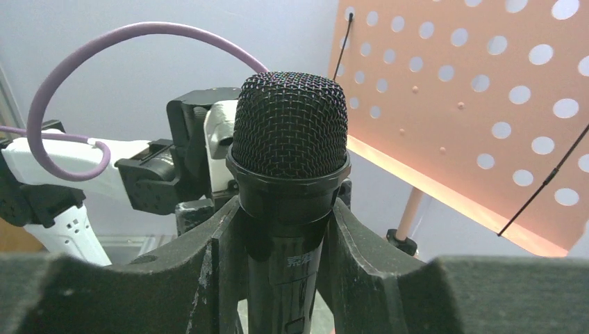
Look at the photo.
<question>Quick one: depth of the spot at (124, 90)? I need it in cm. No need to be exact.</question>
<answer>Close to 64 centimeters.</answer>
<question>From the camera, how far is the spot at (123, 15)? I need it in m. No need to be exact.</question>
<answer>About 0.58 meters.</answer>
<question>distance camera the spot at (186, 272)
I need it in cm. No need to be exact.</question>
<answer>Around 7 centimeters.</answer>
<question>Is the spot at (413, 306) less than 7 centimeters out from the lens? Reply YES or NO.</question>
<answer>YES</answer>
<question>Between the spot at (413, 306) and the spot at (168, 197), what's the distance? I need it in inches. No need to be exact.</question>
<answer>Approximately 11 inches.</answer>
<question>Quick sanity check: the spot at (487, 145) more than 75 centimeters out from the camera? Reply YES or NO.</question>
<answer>NO</answer>
